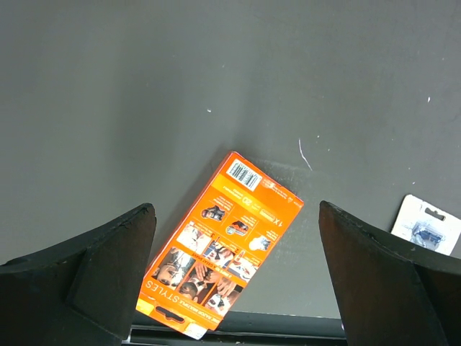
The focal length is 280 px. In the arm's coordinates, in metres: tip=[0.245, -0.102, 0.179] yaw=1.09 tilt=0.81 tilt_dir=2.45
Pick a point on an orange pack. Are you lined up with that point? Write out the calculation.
Orange pack: pixel (242, 213)
Spot straight below the gripper: (206, 179)
Offset right in the picture ≈ 0.036 m
Offset up in the picture ≈ -0.035 m
Picture right, in the arm's axes = (cos(yaw), sin(yaw)) = (cos(1.09), sin(1.09)) = (0.462, 0.887)
Picture up, in the arm's axes = (-sin(yaw), cos(yaw)) = (-0.887, 0.462)
Move = offset right × picture right + offset up × picture up = 0.036 × (0.462, 0.887) + (-0.035) × (-0.887, 0.462) = (0.048, 0.016) m
New position = tip + move = (0.245, -0.102) + (0.048, 0.016) = (0.293, -0.086) m
Length of the move = √(0.048² + 0.016²) = 0.051 m
Lined up (within 0.02 m)? 0.051 ≥ 0.02, so no
